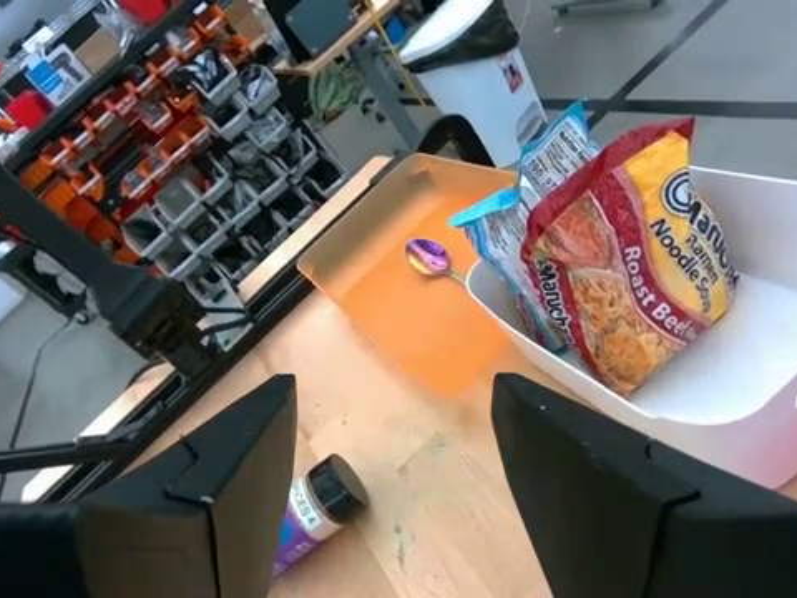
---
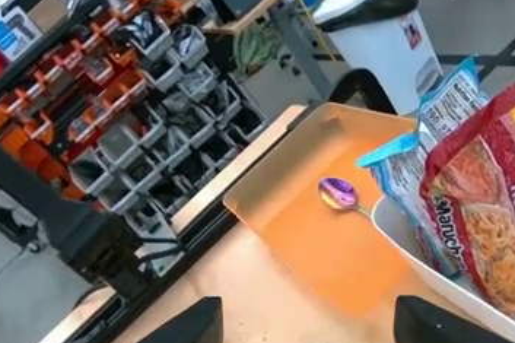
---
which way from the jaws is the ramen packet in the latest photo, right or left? right
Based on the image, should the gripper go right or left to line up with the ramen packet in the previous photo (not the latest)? right
